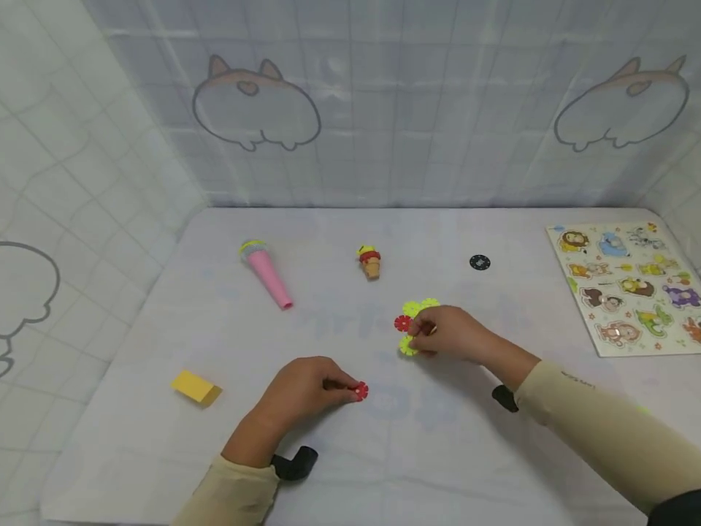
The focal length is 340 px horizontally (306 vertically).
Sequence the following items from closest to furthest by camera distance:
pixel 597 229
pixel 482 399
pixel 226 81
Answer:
1. pixel 482 399
2. pixel 226 81
3. pixel 597 229

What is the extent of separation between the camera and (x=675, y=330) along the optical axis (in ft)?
1.582

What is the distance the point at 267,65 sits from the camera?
1.689ft

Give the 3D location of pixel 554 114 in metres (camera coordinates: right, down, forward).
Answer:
(0.344, -0.277, 0.535)

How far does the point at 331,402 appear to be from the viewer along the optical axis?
0.461 m

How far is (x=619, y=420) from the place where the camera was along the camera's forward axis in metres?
0.302

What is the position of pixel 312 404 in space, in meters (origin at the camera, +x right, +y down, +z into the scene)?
(-0.046, 0.196, 0.432)

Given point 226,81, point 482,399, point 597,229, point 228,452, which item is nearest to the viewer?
point 228,452

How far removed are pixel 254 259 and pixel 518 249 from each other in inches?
19.73

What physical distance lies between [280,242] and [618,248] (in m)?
0.661

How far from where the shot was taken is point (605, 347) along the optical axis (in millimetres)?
488

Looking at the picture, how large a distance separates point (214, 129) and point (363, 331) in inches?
18.44

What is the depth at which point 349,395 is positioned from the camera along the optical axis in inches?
19.26

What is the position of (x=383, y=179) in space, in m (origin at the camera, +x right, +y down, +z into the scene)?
(0.068, -0.186, 0.682)

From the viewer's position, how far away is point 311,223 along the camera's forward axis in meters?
0.748

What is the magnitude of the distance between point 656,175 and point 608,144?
136 mm

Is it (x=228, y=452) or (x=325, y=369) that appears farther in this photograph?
(x=325, y=369)

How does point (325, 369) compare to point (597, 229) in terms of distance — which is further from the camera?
point (597, 229)

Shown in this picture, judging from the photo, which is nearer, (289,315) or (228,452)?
(228,452)

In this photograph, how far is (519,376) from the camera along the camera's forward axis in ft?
1.248

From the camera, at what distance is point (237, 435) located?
41.1 centimetres

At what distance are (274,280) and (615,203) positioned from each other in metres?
0.731

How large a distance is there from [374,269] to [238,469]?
37.7 cm
